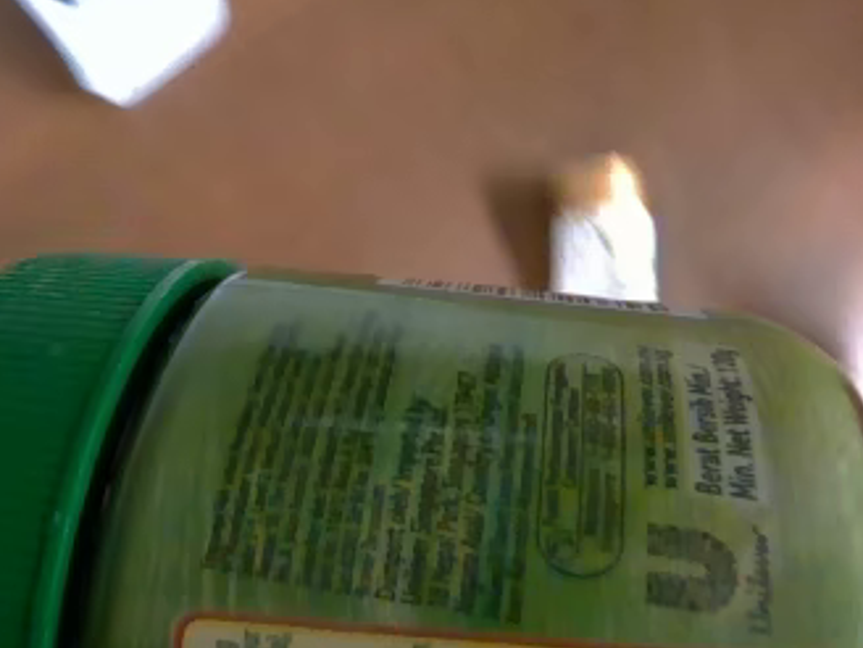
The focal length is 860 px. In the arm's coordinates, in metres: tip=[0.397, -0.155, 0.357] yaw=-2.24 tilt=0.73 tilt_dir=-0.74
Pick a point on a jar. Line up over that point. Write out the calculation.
Jar: pixel (540, 507)
Spot straight below the gripper: (325, 572)
Gap right in the image: about 0.014 m
Gap up in the image: about 0.008 m
Image right, in the arm's axes = (cos(yaw), sin(yaw)) = (cos(-2.24), sin(-2.24)) = (-0.620, -0.784)
Image up, in the arm's axes = (-sin(yaw), cos(yaw)) = (0.784, -0.620)
Move = gap right * image right + gap up * image up = 0.014 * (-0.620, -0.784) + 0.008 * (0.784, -0.620) = (-0.002, -0.016) m
New position = tip + move = (0.397, -0.155) + (-0.002, -0.016) = (0.395, -0.171) m
Distance to move = sqrt((-0.002)^2 + (-0.016)^2) = 0.016 m
Lined up before moving (within 0.02 m)? 0.016 < 0.02, so yes
